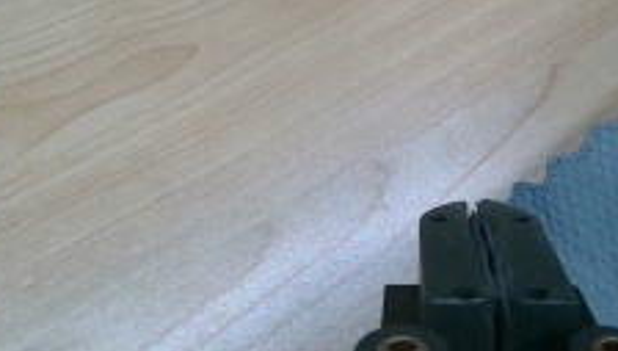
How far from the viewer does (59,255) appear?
0.456 feet

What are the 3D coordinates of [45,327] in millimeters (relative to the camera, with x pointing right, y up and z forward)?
(-53, -31, 131)

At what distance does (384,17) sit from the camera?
180 mm

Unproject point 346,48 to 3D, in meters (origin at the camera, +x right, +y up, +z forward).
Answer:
(0.011, 0.036, 0.173)

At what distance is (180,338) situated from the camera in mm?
129

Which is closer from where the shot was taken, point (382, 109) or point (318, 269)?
point (318, 269)

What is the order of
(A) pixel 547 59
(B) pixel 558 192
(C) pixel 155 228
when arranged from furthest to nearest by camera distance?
(A) pixel 547 59
(C) pixel 155 228
(B) pixel 558 192

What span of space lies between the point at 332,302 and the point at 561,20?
0.119 metres

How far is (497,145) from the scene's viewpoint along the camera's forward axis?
0.156 metres

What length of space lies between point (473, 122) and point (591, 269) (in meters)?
0.053

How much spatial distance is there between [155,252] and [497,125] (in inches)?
3.66

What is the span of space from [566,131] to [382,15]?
6.4 cm

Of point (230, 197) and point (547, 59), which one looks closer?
point (230, 197)

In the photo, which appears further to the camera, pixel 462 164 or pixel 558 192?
pixel 462 164

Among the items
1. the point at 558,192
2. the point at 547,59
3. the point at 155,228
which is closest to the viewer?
the point at 558,192

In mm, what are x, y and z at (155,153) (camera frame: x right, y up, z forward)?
(-36, 5, 153)

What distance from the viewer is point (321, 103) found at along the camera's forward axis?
0.162 meters

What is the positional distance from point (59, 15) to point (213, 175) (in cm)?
6.6

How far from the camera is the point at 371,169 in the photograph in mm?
152

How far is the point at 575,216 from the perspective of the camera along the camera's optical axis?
0.123 meters

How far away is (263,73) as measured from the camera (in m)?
0.168

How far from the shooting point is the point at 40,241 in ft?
0.462

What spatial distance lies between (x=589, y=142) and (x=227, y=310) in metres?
0.087
